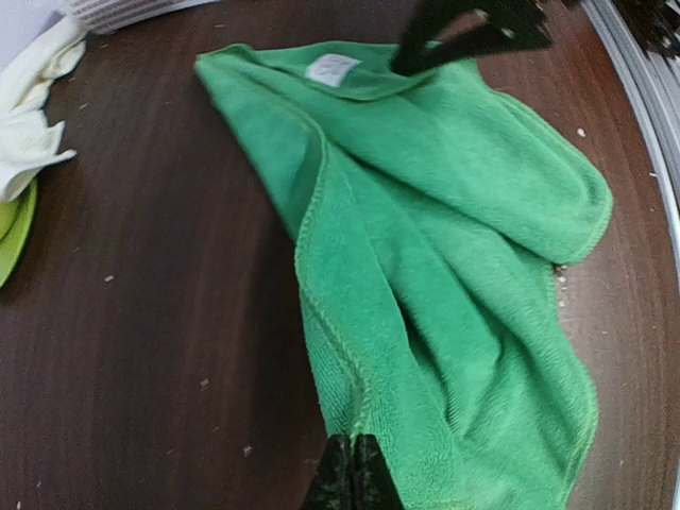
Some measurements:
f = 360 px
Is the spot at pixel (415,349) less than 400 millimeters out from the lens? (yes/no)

Yes

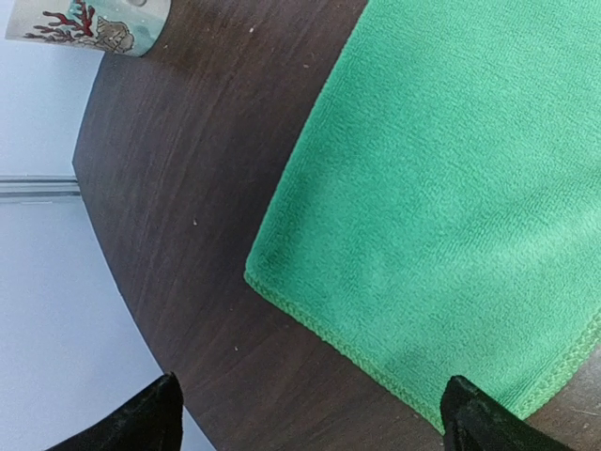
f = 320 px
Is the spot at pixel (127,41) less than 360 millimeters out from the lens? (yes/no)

Yes

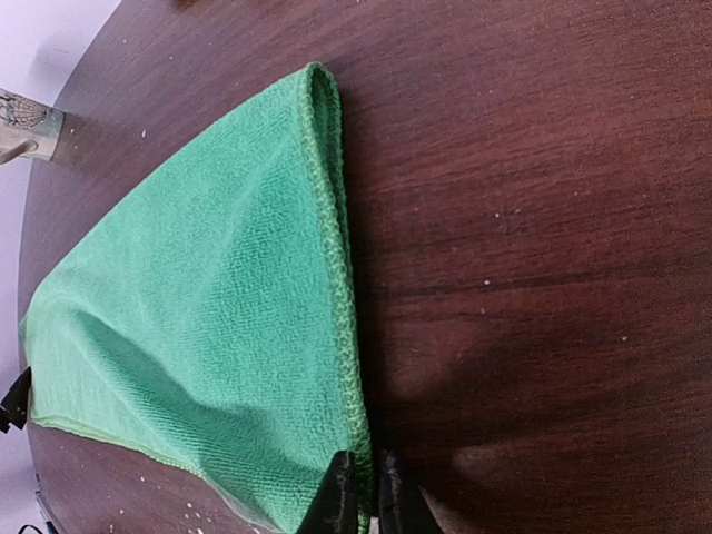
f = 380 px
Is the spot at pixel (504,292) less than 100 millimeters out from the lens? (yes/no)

Yes

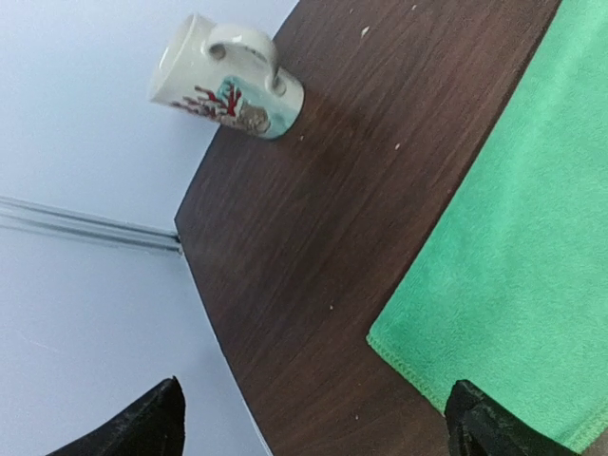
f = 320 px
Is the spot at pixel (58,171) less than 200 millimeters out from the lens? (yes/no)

No

